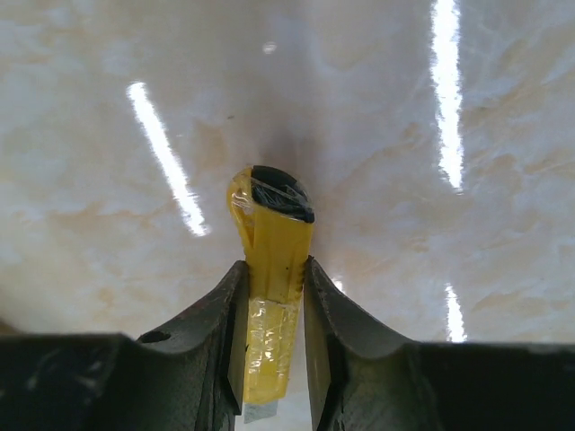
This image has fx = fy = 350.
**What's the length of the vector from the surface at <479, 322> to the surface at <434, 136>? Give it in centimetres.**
10.2

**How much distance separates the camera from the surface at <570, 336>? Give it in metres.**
0.171

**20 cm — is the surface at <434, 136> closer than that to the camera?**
yep

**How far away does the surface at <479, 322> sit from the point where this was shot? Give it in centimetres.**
17.4

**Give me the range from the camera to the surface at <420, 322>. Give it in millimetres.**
178

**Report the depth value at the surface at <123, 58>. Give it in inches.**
5.0

